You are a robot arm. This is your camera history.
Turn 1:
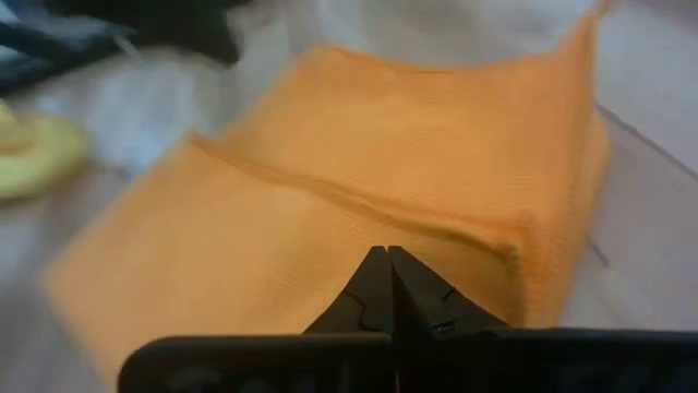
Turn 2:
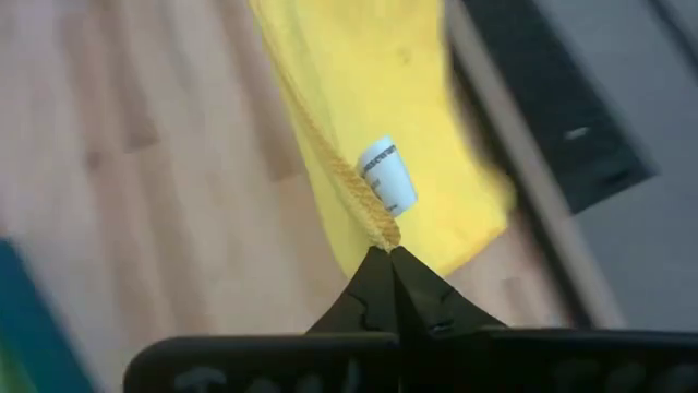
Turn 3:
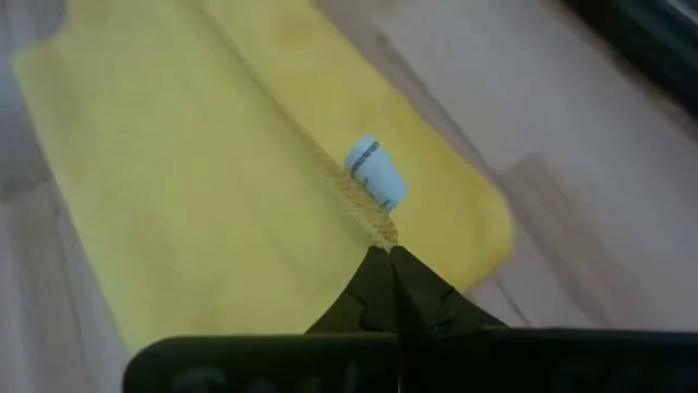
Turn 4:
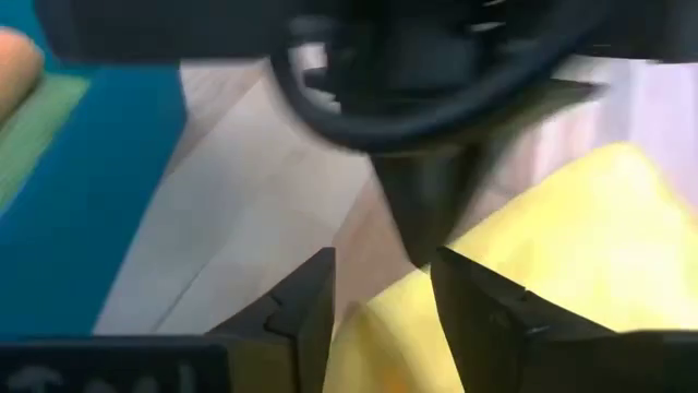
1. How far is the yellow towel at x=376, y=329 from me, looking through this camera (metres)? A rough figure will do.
About 0.14 m from the camera.
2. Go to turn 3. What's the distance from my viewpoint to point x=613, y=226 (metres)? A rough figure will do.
Estimated at 0.16 m.
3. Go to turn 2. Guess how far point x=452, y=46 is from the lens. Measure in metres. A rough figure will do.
I'd estimate 0.39 m.
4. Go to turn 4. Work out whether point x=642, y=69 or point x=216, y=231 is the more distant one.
Point x=642, y=69 is deeper.
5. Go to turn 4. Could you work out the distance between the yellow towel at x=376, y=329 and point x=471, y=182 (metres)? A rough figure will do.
Straight line: 0.07 m.
